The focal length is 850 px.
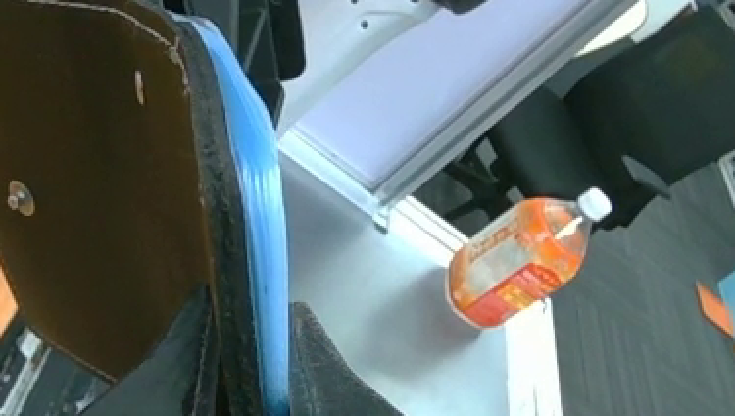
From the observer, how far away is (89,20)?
0.145 metres

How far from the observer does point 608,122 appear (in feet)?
9.065

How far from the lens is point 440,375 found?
36.27 inches

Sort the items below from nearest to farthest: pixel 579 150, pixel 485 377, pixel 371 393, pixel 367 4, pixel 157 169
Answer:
pixel 371 393, pixel 157 169, pixel 367 4, pixel 485 377, pixel 579 150

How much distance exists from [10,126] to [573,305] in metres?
3.179

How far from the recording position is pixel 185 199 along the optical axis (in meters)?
0.137

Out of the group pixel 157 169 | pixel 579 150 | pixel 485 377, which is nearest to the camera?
pixel 157 169

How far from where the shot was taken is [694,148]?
8.358 ft

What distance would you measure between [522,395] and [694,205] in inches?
165.43

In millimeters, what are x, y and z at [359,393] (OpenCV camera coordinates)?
(-1, 21, 95)

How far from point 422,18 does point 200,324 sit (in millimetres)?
474

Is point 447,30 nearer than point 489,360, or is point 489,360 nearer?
point 447,30

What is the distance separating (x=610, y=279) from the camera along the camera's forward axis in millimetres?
3559

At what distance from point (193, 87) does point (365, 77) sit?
845mm

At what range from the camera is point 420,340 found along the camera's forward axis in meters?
0.931

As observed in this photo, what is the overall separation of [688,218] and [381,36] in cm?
441.2

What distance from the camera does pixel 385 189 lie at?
1028 mm

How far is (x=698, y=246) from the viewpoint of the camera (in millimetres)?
4496

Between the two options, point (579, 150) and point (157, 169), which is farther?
point (579, 150)

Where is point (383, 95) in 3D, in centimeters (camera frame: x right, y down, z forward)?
(1.5, -12.7, 96.2)

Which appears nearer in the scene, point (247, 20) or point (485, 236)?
point (247, 20)

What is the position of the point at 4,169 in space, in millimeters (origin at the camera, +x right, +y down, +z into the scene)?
(-80, -8, 178)

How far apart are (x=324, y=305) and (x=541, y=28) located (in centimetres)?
36.0
